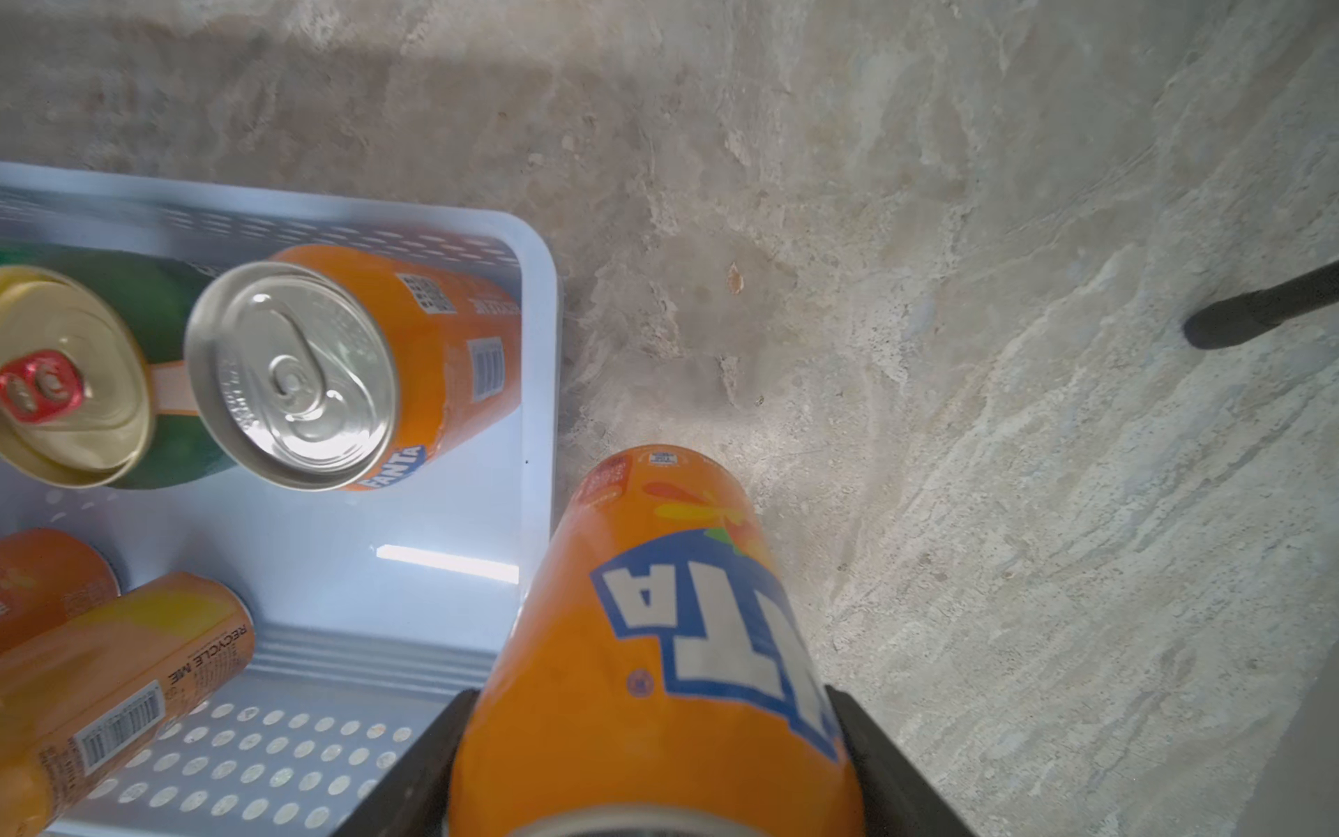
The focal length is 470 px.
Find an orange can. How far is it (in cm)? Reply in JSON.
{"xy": [653, 716], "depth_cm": 6.0}
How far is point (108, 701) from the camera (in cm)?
19.7
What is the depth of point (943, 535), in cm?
24.3
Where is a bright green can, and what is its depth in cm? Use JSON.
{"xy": [100, 420], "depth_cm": 12.7}
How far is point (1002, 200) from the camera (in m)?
0.206
